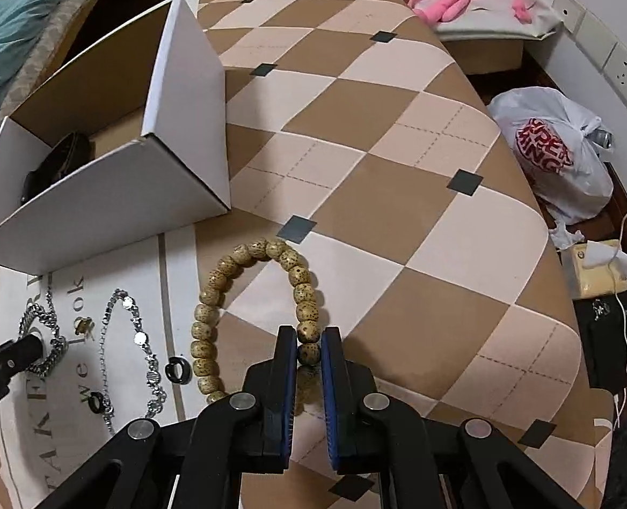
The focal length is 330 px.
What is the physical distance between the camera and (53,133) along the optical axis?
19.7 centimetres

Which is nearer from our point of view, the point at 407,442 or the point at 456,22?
the point at 407,442

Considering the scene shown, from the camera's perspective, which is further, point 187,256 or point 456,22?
point 456,22

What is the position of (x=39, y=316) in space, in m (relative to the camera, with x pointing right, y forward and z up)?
(-0.200, 0.178, -0.046)

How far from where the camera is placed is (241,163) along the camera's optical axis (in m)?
0.172

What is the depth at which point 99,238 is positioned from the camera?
15.8 centimetres

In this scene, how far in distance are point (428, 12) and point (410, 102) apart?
51.6 centimetres

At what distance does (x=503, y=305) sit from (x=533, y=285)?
18mm

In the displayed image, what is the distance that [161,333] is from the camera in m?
0.153

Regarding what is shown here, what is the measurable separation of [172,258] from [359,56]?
164mm

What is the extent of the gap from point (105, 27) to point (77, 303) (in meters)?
1.982

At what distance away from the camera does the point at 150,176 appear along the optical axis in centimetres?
12.1

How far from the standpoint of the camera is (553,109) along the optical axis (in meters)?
0.441

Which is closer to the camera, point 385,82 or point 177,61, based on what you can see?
point 177,61

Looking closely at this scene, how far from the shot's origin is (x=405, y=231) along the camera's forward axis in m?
0.142

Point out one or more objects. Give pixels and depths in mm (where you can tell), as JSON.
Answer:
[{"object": "thin silver necklace", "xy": [133, 349]}, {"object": "checked cloth", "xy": [364, 188], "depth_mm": 152}]

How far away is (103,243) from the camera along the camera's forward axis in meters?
0.165

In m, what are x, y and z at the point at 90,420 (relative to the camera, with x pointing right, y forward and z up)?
(-0.133, 0.147, -0.100)
